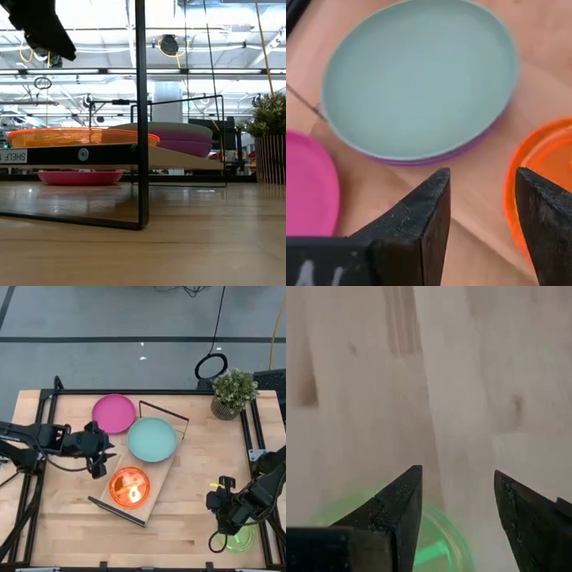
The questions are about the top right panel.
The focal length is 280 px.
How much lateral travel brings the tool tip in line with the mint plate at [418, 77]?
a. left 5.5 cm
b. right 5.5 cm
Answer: a.
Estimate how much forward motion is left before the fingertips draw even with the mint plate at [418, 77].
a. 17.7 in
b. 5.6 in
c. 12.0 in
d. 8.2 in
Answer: d.
